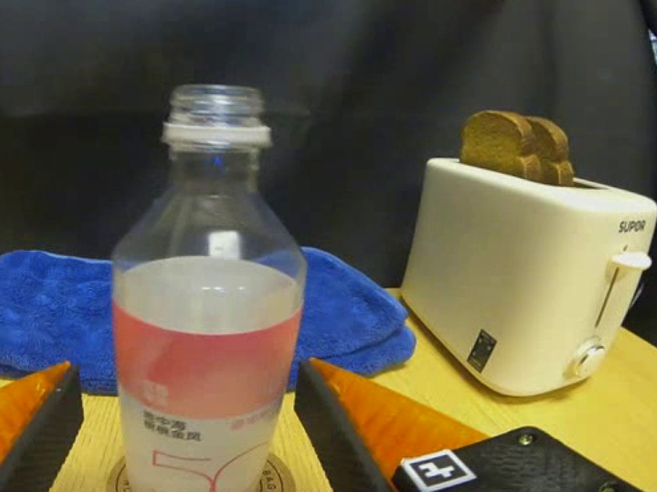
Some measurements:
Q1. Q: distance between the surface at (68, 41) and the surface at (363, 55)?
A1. I get 0.297 m.

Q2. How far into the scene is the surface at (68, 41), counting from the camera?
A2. Roughly 0.298 m.

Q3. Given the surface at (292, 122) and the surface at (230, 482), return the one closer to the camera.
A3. The surface at (230, 482).

